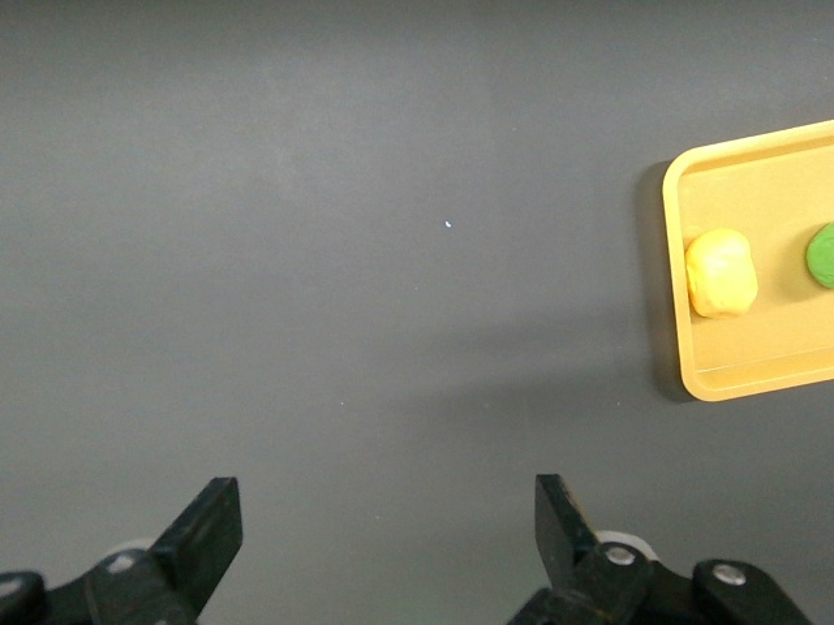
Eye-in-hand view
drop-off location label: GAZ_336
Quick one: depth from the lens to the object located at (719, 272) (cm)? Approx. 48.2 cm
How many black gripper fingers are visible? Two fingers
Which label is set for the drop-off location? GAZ_336
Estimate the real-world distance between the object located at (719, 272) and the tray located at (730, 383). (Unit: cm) Approx. 13.1 cm
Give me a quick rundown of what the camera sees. A mostly bare grey surface with a yellow-orange tray cut off by the right edge. The tray holds a rounded yellow item and a green item that is only partly in frame. Two black gripper fingers show along the bottom.
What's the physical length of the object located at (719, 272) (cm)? Approx. 8.4 cm
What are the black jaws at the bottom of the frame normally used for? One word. Gripping
